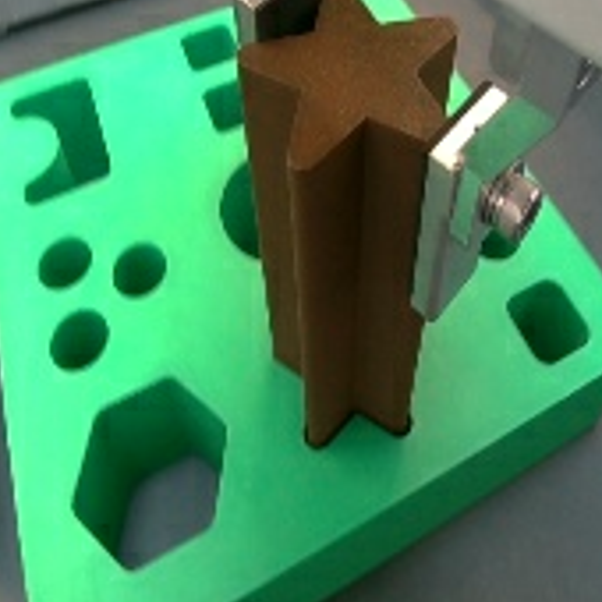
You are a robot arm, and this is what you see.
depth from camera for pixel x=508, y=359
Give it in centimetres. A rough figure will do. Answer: 20
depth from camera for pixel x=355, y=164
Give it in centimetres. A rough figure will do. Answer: 13
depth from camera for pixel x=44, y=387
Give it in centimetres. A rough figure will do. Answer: 20
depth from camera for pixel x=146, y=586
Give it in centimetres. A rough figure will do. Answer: 17
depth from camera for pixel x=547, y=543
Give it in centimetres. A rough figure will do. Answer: 22
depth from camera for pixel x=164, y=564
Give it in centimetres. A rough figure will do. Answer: 17
